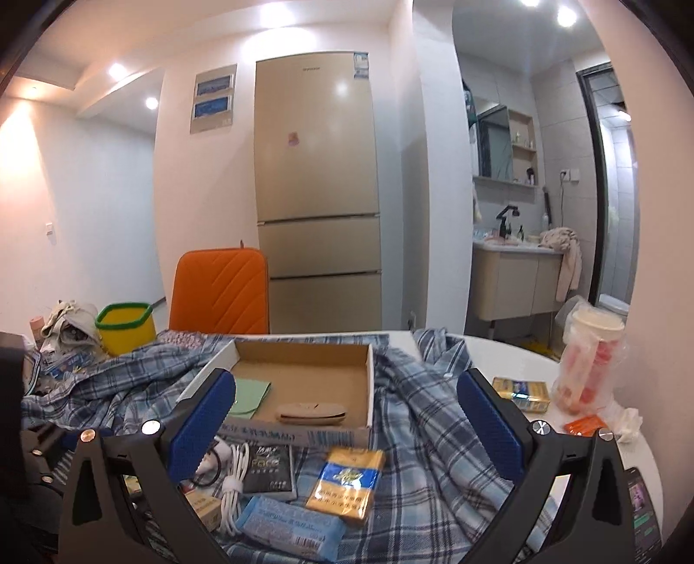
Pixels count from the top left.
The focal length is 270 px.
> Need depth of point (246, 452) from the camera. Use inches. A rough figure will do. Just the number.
9
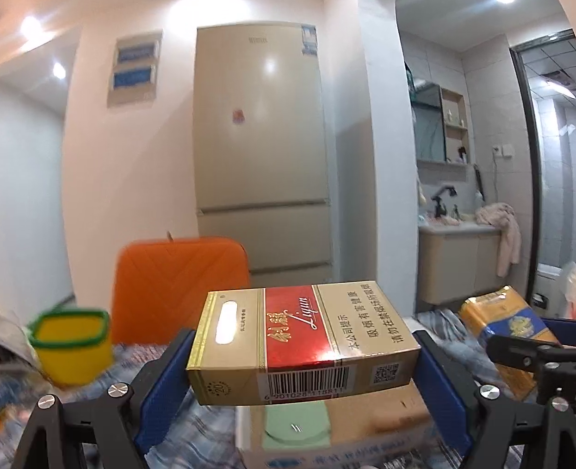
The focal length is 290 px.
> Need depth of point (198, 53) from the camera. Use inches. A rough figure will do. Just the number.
37
